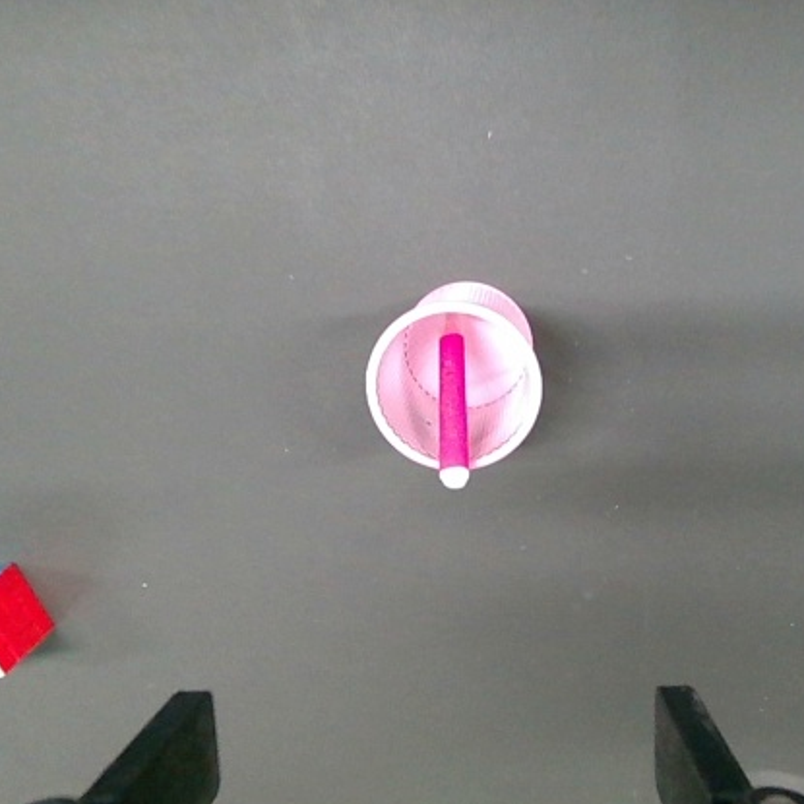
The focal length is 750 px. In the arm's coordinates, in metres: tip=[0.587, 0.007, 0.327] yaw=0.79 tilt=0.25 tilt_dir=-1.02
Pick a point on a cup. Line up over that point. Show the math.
Cup: at (500, 388)
Where the gripper would land: (501, 380)
Gap right in the picture ≈ 0.001 m
Gap up in the picture ≈ -0.005 m
Picture right, in the arm's axes = (cos(yaw), sin(yaw)) = (cos(0.79), sin(0.79)) = (0.704, 0.710)
Picture up, in the arm's axes = (-sin(yaw), cos(yaw)) = (-0.710, 0.704)
Move = gap right * picture right + gap up * picture up = 0.001 * (0.704, 0.710) + (-0.005) * (-0.710, 0.704) = (0.004, -0.003) m
Target = tip + move = (0.587, 0.007) + (0.004, -0.003) = (0.591, 0.004) m
Distance to move = sqrt(0.004^2 + (-0.003)^2) = 0.005 m
Lined up before the move (within 0.02 m)? 0.005 < 0.02, so yes
